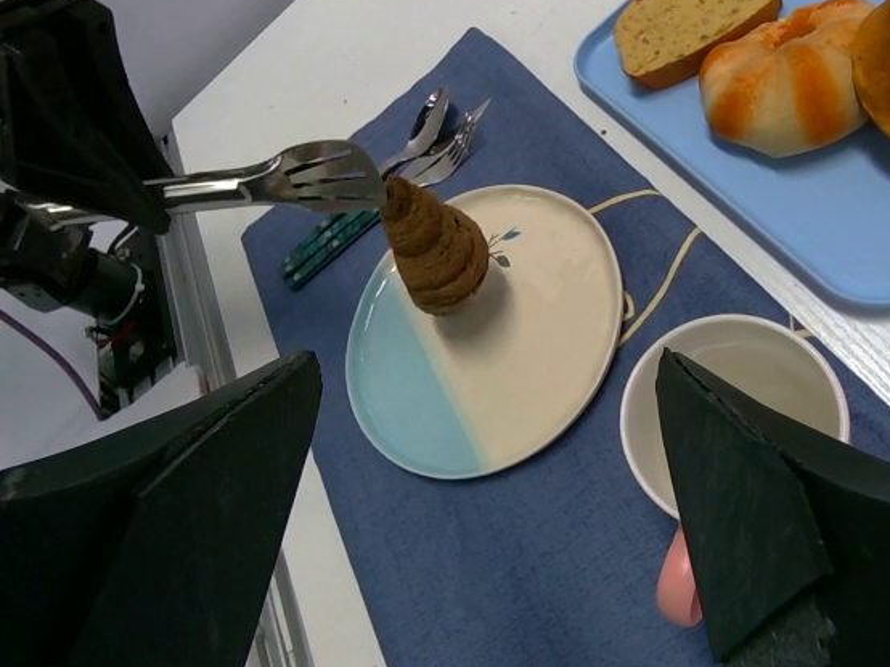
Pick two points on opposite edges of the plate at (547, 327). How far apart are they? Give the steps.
Actual size ≈ 20.7 cm
Edge pixels: (365, 435), (604, 234)
Apparent size = √((604 − 365)² + (435 − 234)²) = 312 px
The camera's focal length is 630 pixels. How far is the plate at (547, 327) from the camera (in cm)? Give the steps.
Distance = focal length × actual size / apparent size = 630 × 20.7 / 312 = 41.8 cm
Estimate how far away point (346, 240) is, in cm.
52.3
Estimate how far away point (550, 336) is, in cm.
39.3
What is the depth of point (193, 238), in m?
0.656
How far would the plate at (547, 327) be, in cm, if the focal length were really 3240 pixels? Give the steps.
Distance = focal length × actual size / apparent size = 3240 × 20.7 / 312 = 215.0 cm
